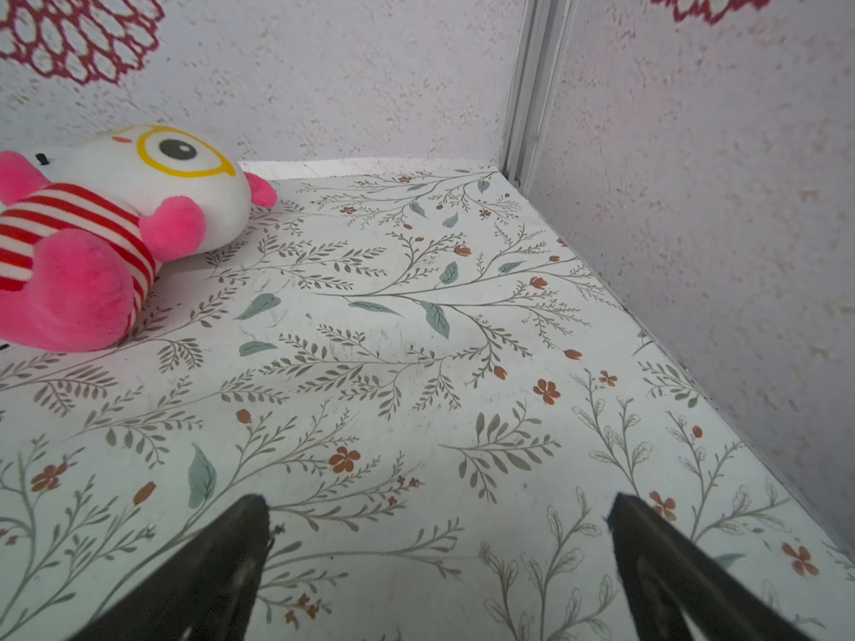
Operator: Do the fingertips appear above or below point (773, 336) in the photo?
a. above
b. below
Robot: b
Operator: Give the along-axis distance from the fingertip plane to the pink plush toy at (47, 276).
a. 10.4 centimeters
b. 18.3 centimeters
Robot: a
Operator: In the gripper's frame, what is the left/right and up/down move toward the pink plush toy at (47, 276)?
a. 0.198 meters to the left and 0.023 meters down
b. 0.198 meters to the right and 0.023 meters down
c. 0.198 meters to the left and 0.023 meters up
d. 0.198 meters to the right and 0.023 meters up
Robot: c
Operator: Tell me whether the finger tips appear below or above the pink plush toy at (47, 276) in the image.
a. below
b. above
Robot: a
